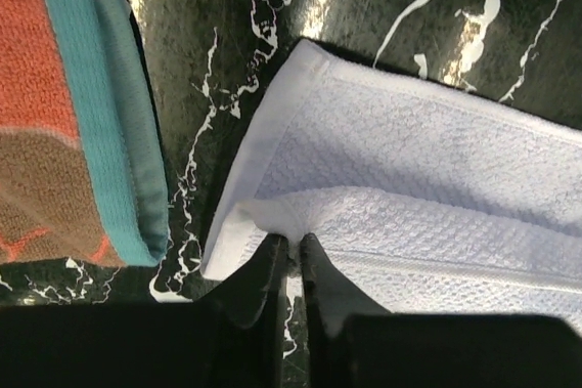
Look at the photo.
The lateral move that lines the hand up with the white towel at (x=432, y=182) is six centimetres to the right.
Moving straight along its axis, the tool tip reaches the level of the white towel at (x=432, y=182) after four centimetres.
